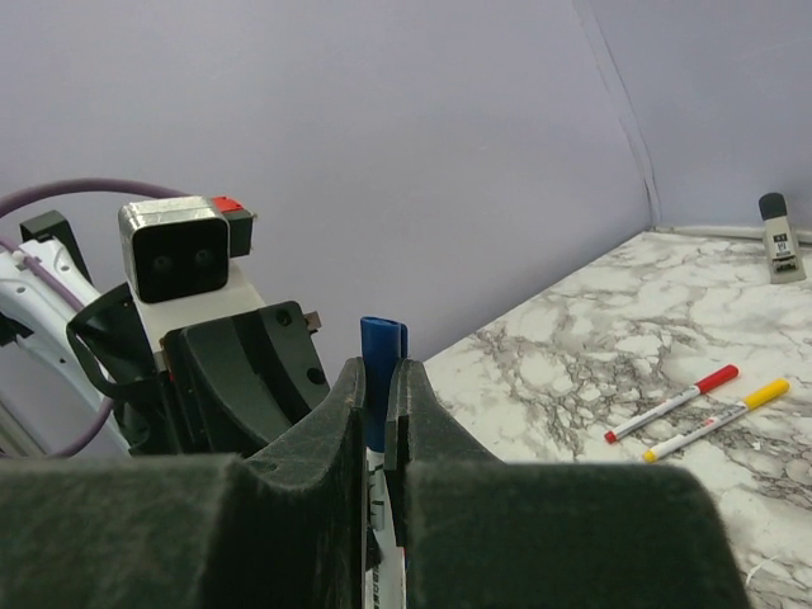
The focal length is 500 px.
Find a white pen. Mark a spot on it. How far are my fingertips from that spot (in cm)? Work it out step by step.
Where the fingertips would meet: at (385, 368), depth: about 14.9 cm
White pen: at (728, 373), depth: about 47.2 cm
Ahead = object depth - fingertip depth = 47.2 - 14.9 = 32.3 cm
Right of the fingertips: about 31.3 cm
Down from the fingertips: about 4.5 cm
Total distance = sqrt(ahead^2 + right^2 + down^2) = sqrt(32.3^2 + 31.3^2 + 4.5^2) = 45.2 cm
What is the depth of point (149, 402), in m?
0.29
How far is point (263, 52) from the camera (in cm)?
66.8
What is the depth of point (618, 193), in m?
0.87
